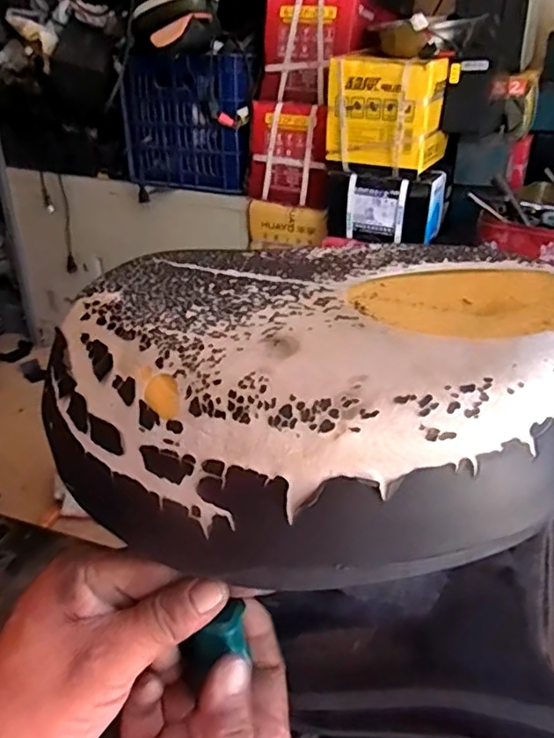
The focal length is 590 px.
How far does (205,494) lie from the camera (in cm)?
22.9

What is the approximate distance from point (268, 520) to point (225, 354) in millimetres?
67

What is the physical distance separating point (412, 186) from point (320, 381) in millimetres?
983

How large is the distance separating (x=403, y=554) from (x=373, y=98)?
1.013 m

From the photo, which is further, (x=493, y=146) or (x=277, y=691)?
(x=493, y=146)

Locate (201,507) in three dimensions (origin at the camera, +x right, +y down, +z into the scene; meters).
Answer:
(-0.030, 0.055, 0.233)

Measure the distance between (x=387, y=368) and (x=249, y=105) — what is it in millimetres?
1183

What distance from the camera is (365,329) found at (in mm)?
246

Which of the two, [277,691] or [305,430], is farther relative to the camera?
[277,691]

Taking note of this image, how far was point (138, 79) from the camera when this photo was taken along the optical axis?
1.334 m

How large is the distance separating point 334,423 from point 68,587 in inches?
6.15

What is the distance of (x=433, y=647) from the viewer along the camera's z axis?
302mm

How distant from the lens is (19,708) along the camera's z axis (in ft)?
0.784

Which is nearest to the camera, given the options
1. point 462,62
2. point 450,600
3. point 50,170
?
point 450,600

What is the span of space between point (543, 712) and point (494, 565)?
88 millimetres

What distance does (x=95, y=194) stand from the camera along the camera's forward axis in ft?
5.052

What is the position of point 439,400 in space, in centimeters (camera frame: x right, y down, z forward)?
(5.5, 1.1, 19.9)

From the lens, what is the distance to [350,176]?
1139mm

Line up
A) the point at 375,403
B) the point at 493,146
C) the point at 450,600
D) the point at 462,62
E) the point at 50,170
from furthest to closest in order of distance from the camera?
the point at 50,170
the point at 493,146
the point at 462,62
the point at 450,600
the point at 375,403

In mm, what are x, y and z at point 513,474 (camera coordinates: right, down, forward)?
(85, 38, 210)

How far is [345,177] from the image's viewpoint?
3.763ft

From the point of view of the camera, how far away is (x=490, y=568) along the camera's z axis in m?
0.341

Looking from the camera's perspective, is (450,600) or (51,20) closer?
(450,600)
